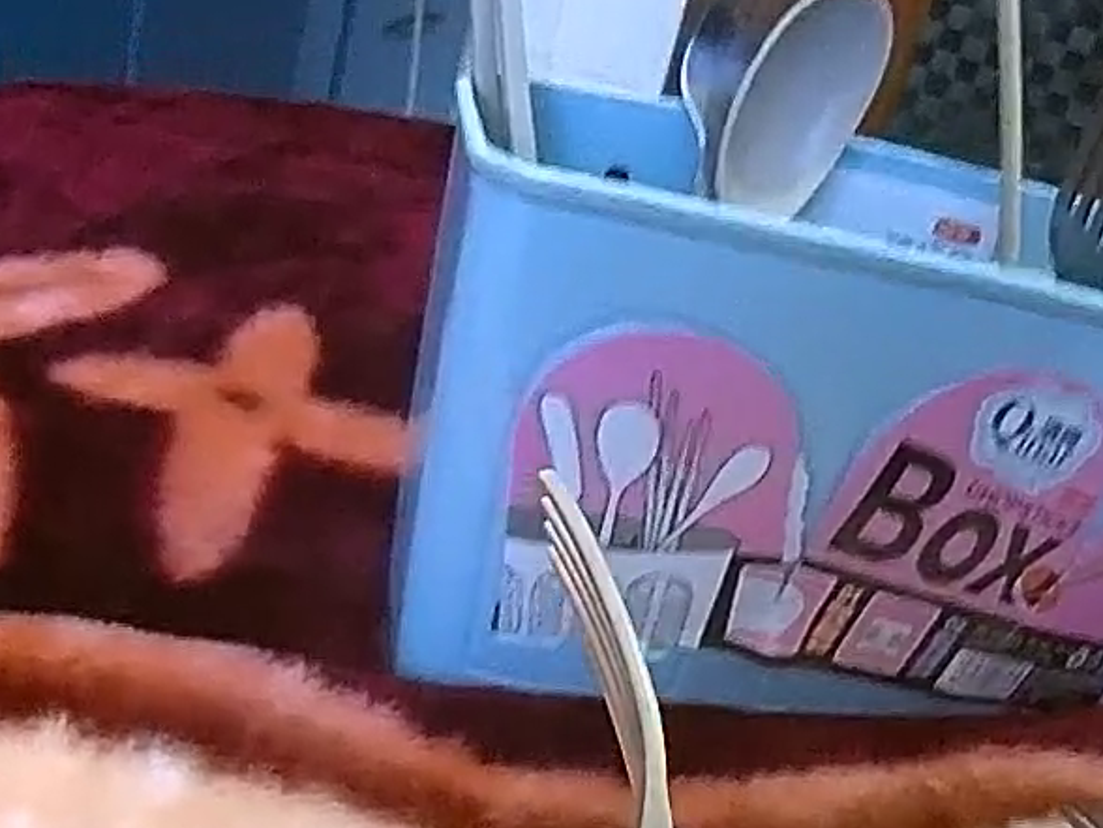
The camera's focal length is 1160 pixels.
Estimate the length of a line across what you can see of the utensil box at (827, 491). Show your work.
Real size ≈ 12.3 cm
Edges: (797, 711), (875, 142)
Size in pixels = √((875 - 797)² + (711 - 142)²) = 574 px
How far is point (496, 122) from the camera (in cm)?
20.5
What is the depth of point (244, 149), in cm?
39.9
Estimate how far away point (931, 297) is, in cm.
18.6
